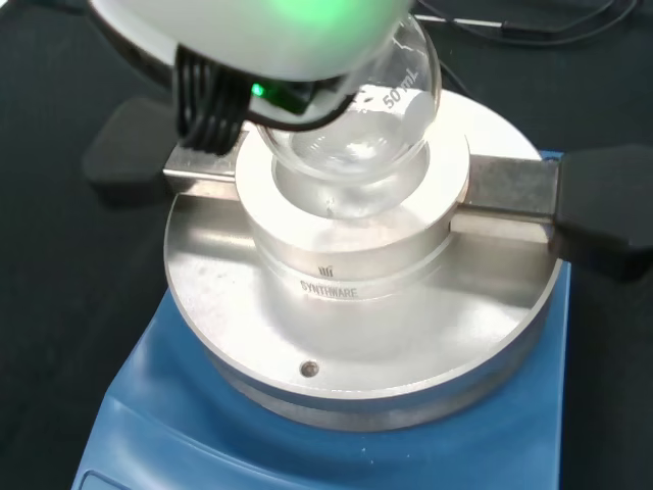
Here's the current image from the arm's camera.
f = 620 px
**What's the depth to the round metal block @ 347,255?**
189 mm

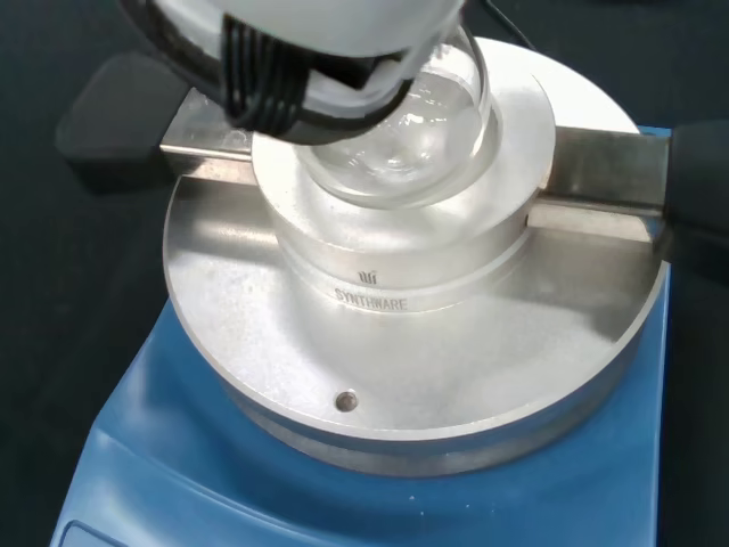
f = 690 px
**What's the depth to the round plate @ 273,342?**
180 mm

